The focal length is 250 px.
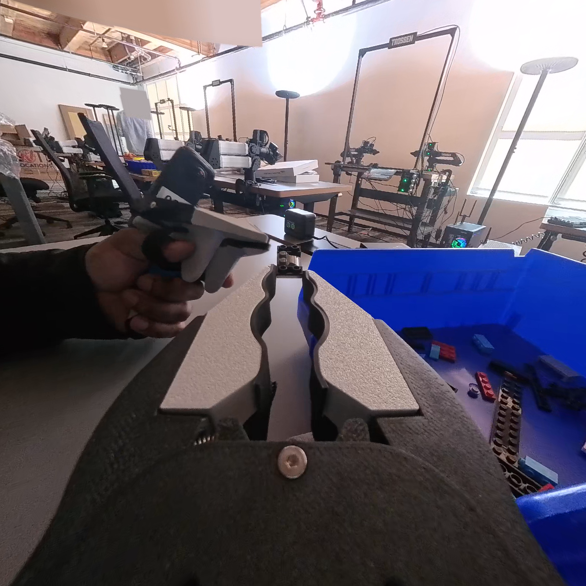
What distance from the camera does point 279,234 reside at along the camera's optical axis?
0.636 m

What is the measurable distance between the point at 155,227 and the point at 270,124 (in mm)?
5038

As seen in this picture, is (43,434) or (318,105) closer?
(43,434)

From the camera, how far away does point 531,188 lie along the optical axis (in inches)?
107.74

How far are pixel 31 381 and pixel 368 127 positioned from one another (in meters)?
4.113

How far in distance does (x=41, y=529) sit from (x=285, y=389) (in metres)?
0.160

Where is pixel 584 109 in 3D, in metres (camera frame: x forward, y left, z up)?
(2.342, -2.782, 1.749)

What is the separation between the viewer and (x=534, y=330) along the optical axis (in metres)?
0.293

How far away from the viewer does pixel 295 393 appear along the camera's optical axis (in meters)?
0.216

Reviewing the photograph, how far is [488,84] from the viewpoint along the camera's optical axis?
8.611ft

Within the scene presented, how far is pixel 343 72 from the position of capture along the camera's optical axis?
341.7 cm

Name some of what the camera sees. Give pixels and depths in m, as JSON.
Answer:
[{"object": "small black box", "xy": [299, 222], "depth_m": 0.585}, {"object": "dark table", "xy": [63, 396], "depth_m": 0.200}, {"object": "blue bin", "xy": [412, 285], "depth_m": 0.281}]

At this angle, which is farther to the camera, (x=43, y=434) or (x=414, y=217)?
(x=414, y=217)

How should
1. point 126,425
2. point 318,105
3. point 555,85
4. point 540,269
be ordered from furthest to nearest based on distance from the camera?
point 318,105 → point 555,85 → point 540,269 → point 126,425

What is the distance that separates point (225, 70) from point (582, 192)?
5.600 m

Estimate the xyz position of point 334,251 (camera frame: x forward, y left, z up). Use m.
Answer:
(0.248, -0.042, 0.042)

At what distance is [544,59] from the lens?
7.083ft

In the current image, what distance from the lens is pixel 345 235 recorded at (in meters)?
3.579
